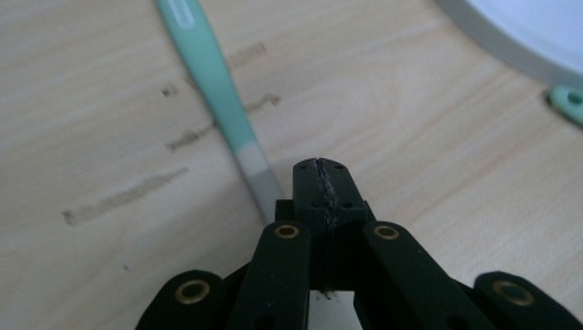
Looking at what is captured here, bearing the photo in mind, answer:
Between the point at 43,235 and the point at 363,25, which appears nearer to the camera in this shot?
the point at 43,235

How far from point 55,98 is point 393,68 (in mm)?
150

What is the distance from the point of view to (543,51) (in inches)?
5.30

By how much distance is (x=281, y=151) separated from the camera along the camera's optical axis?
12.5 centimetres

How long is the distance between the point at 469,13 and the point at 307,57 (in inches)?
3.21

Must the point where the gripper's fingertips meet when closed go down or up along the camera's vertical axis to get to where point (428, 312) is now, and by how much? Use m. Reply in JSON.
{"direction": "down", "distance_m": 0.016}

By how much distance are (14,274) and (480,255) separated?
174 millimetres

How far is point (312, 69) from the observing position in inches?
5.40

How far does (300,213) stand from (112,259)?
0.256 ft

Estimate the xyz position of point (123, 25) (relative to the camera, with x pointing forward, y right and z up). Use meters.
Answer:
(0.137, -0.078, 0.065)

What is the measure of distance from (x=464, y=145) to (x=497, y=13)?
0.067 metres

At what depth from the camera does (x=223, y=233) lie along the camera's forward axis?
11.4 centimetres

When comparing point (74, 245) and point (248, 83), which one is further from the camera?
point (248, 83)

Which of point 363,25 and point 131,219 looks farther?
point 363,25

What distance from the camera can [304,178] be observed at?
0.294ft

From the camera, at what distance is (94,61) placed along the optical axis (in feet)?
0.430

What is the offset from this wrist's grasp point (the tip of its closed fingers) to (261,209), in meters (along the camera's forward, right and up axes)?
(0.004, -0.021, -0.010)

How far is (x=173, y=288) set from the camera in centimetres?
5.7

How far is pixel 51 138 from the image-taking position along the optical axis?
0.394 feet

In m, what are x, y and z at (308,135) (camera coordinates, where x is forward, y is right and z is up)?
(0.128, 0.007, 0.013)

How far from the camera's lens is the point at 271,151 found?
4.91 inches

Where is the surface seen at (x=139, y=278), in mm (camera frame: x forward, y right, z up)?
(107, -55, -41)

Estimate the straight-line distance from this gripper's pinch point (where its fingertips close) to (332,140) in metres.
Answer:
0.024

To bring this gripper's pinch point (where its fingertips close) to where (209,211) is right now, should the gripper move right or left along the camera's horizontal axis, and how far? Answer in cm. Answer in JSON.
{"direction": "left", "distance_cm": 4.2}

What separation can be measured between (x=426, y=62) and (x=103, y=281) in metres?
0.164
